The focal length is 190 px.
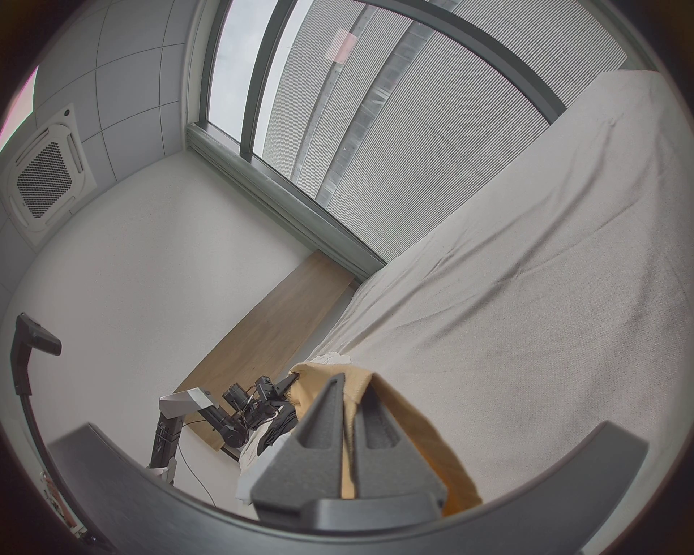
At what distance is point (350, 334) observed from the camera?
0.817m

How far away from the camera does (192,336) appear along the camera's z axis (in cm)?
91.6

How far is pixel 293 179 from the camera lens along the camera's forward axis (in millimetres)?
1416

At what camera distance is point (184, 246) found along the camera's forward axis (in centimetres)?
112.2

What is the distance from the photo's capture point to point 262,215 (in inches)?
61.17

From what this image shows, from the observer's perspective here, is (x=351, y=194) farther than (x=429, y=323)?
Yes

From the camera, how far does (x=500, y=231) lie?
35.3 centimetres

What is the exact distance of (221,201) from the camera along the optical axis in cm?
141.8

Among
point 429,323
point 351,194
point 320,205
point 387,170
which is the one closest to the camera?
point 429,323

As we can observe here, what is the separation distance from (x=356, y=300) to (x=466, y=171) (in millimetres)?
994

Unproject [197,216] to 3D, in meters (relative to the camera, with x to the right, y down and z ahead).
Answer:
(-1.234, -0.517, 1.260)

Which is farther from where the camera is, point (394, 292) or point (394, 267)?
point (394, 267)

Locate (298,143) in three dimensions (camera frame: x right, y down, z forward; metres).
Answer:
(-0.354, -0.988, 1.175)

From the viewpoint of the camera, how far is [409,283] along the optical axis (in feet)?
2.156

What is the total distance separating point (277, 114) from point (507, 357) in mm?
1750

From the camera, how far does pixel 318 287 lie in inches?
54.02

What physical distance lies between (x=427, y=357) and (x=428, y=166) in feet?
3.188

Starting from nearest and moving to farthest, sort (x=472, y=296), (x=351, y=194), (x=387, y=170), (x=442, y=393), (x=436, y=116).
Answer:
(x=442, y=393)
(x=472, y=296)
(x=436, y=116)
(x=387, y=170)
(x=351, y=194)

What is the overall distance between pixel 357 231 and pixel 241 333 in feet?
3.484

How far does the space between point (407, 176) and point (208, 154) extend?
1.831 m

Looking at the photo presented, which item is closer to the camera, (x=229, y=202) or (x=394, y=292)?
(x=394, y=292)

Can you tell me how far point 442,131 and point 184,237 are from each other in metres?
1.817

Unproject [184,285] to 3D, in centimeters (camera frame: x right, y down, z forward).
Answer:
(-109.2, 4.7, 102.0)
